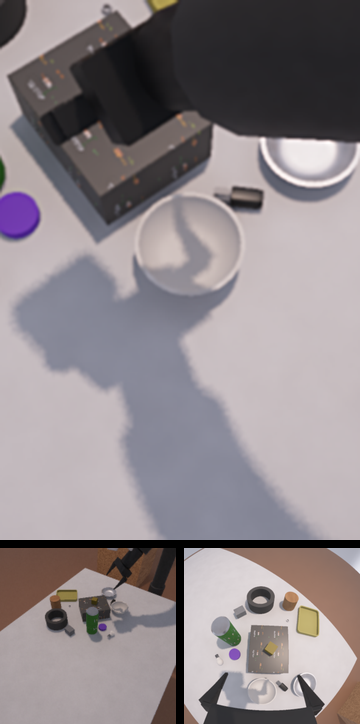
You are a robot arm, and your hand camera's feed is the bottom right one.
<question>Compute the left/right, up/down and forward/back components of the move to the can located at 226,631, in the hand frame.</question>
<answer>8.8 cm to the left; 3.8 cm up; 9.8 cm forward</answer>
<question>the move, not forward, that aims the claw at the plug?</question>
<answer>6.2 cm to the right; 15.1 cm down</answer>
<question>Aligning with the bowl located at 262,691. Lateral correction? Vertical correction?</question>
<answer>0.5 cm to the left; 17.2 cm down</answer>
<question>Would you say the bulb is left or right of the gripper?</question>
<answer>Left</answer>
